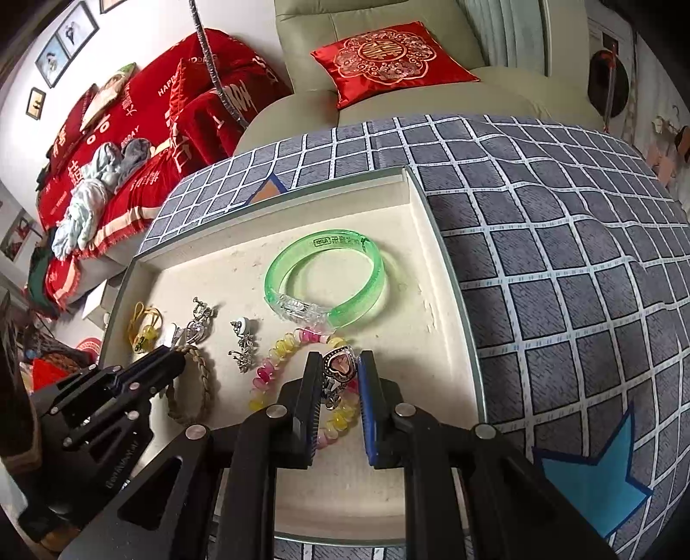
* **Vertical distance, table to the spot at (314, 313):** 2.4 cm
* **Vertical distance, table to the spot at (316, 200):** 2.3 cm
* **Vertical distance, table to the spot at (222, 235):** 1.8 cm
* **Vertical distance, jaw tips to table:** 1.7 cm
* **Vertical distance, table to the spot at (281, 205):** 2.7 cm
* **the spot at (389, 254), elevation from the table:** 0.0 cm
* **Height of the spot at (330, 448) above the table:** 0.0 cm
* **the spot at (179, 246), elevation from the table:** 2.5 cm
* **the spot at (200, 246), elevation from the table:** 1.5 cm
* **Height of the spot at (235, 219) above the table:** 2.9 cm
